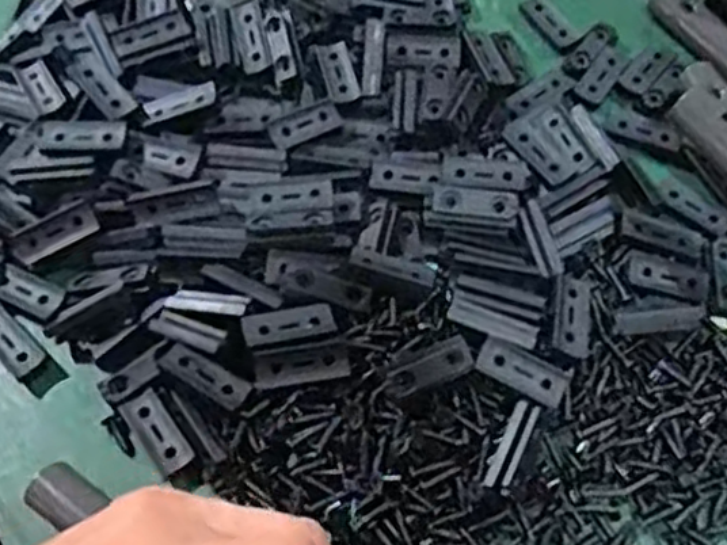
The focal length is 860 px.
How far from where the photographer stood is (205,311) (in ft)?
1.099

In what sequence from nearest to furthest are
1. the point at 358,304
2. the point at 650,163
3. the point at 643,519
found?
the point at 643,519, the point at 358,304, the point at 650,163

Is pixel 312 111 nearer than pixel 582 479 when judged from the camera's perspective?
No

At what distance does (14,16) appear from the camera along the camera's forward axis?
43.3 cm

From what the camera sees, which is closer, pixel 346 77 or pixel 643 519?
pixel 643 519

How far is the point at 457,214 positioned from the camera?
352mm

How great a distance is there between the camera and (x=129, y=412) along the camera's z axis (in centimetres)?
33.3

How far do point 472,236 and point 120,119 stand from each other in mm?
159

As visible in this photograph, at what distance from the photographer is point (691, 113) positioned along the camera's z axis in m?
0.393

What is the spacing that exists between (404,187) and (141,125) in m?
0.118

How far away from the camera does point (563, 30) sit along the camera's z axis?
16.66 inches

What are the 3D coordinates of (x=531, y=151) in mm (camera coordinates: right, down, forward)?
(72, -52, 366)

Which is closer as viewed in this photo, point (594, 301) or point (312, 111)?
point (594, 301)

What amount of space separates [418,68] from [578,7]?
0.348 ft

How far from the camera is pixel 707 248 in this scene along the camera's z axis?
0.361 metres

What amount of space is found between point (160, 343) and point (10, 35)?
188 millimetres

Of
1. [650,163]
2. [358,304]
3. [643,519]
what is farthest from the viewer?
[650,163]

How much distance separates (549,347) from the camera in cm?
32.4

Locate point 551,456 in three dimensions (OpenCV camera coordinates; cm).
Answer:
(7.0, 6.8, 31.8)

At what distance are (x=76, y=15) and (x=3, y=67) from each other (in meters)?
0.042

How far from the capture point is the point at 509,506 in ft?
1.013

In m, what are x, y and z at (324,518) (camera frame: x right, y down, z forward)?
(-0.014, 0.087, 0.307)

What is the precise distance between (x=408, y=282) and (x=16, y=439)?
0.162 m
